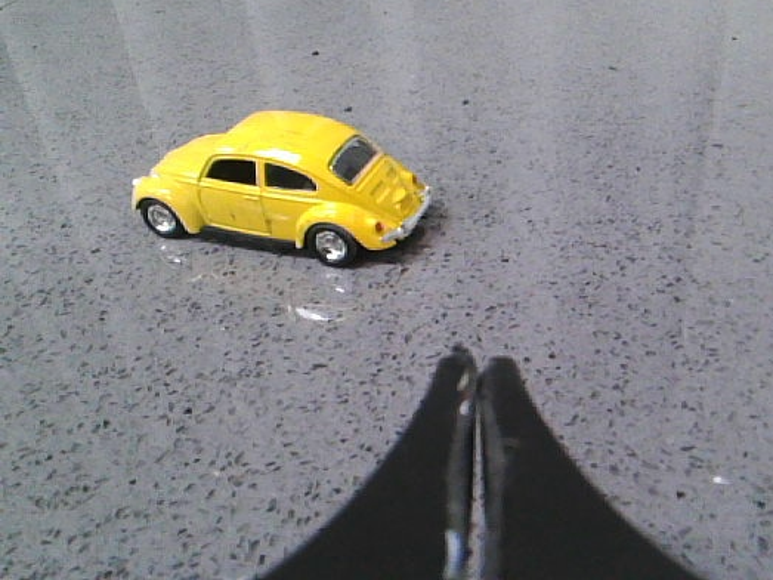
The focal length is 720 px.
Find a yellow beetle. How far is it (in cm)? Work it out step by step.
Location: (293, 176)
Edges: (161, 162), (427, 208)
Span in the image = √((427 - 161)² + (208 - 162)²) = 270 px
True span ≈ 10.1 cm
Distance from the camera = focal length · true span / span in the image = 720 · 10.1 / 270 = 26.9 cm
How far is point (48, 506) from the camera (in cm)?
17.3
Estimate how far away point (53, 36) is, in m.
0.48
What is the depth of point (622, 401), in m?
0.20
